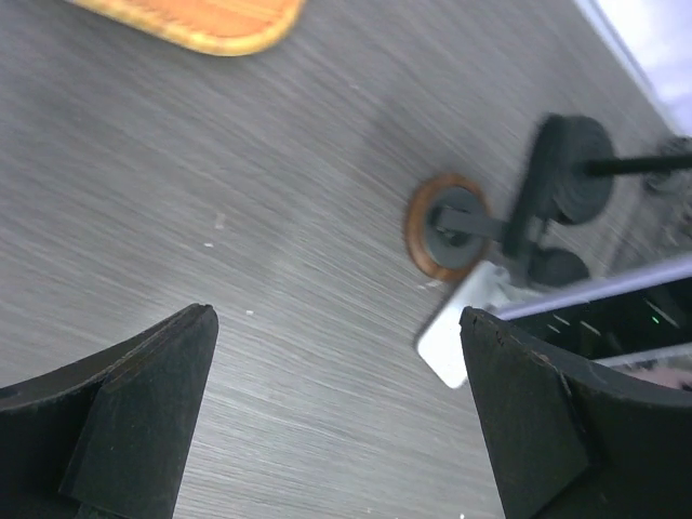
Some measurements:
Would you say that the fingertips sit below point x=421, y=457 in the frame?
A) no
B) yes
A)
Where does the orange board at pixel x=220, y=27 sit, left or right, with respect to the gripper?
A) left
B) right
A)
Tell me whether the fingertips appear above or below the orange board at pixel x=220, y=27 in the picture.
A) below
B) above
A)
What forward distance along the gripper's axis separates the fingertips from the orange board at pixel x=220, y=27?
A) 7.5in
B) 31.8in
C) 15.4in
A)
